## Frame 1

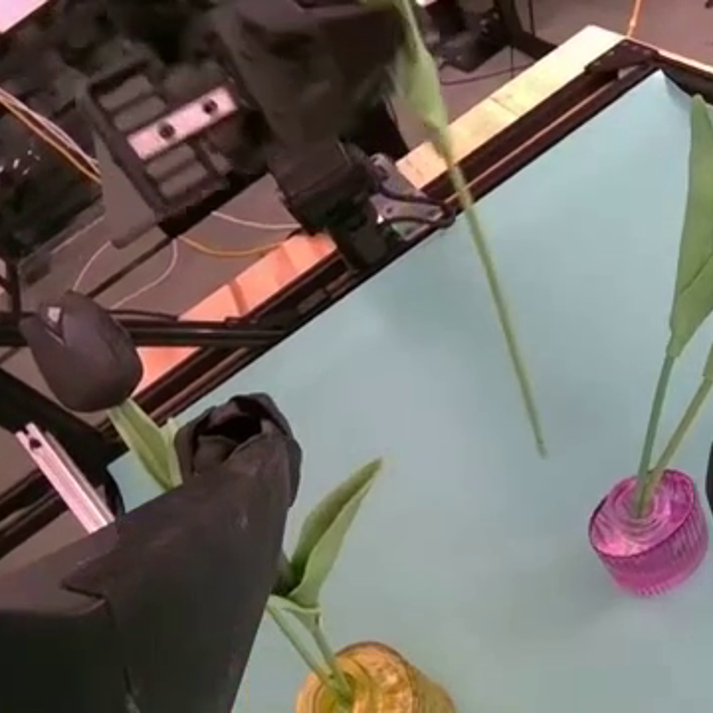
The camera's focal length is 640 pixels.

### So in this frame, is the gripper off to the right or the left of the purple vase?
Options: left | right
left

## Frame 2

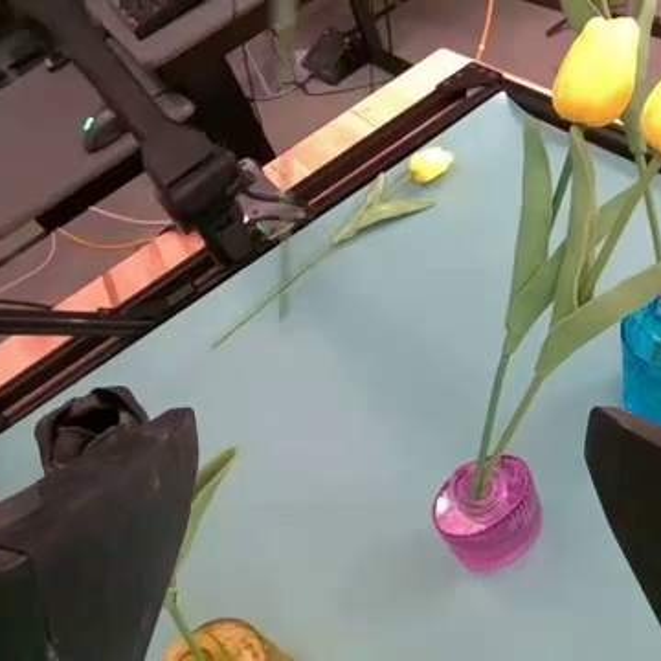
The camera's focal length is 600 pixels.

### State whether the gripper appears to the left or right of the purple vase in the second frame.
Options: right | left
left

